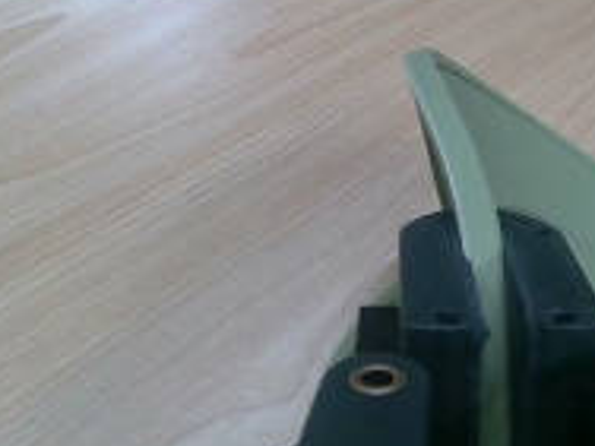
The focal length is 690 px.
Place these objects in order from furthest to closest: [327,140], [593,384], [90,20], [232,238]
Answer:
[90,20] → [327,140] → [232,238] → [593,384]

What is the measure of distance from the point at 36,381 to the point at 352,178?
0.346ft

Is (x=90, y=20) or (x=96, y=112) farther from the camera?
(x=90, y=20)

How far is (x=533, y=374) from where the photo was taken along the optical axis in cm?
7.5

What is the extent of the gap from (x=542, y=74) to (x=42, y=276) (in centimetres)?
18.4

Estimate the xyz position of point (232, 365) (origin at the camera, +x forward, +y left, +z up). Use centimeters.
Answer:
(18.4, 1.6, -3.7)

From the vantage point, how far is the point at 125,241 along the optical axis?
20.5 cm

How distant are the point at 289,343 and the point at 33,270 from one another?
72 millimetres

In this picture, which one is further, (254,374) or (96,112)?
(96,112)

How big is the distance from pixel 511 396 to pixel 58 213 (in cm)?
16.0

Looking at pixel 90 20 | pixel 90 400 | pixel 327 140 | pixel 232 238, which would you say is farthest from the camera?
pixel 90 20

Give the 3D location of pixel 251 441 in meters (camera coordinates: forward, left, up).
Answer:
(0.173, 0.011, -0.054)

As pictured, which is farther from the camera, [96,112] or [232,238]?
[96,112]

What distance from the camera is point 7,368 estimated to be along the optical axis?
0.183 metres

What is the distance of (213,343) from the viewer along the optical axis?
0.187 metres

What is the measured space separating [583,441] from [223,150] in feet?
0.550

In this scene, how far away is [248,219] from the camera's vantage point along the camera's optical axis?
210 millimetres

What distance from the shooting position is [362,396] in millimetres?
69

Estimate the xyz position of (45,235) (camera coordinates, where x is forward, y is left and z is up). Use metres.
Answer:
(0.206, 0.069, -0.004)

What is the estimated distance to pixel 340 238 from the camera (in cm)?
20.7

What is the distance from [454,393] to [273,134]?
162 mm

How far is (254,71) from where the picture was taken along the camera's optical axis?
0.246m

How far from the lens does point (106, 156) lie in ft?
0.730
